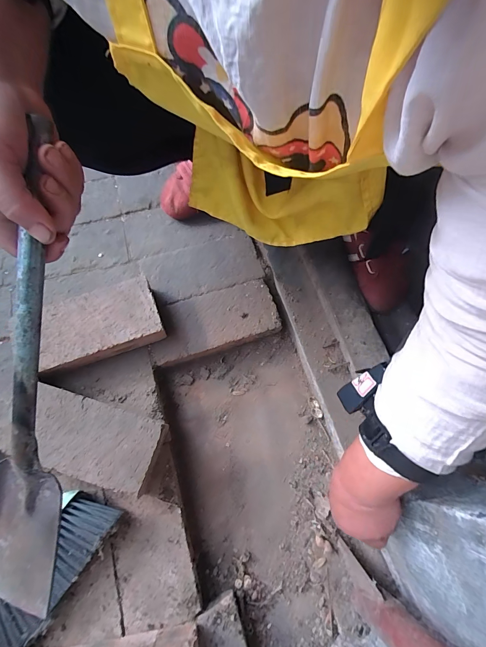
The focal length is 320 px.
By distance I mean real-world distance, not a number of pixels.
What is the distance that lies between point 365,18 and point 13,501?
1.402 feet

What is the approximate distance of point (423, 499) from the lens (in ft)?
1.148

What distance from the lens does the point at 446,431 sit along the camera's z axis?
252mm

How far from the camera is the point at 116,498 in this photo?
46.9cm

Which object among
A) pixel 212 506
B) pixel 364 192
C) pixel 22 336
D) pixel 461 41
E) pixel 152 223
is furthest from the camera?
pixel 152 223

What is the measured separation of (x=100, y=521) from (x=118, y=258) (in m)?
0.440

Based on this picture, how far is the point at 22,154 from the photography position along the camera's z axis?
0.210m

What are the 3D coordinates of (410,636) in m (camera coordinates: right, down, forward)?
(0.186, 0.349, 0.353)

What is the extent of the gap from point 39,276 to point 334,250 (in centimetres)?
49.7

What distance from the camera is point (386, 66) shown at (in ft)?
0.447

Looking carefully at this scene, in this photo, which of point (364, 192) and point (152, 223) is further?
point (152, 223)

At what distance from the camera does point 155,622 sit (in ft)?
1.387

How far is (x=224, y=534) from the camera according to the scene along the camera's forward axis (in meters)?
0.503

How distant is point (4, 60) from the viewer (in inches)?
8.44

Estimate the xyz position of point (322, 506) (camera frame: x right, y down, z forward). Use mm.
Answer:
(128, 296, 510)

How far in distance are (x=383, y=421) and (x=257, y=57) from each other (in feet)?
0.949

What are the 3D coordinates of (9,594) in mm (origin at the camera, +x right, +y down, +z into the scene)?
(-210, 245, 280)

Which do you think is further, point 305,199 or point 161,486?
point 161,486

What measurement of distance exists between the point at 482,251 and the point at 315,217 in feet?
1.001

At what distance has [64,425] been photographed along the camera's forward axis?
457 mm

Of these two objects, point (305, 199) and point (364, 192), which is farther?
point (305, 199)

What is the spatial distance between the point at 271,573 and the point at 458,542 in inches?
11.81

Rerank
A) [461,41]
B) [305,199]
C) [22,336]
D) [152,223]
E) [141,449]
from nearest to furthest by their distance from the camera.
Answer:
[461,41]
[22,336]
[305,199]
[141,449]
[152,223]
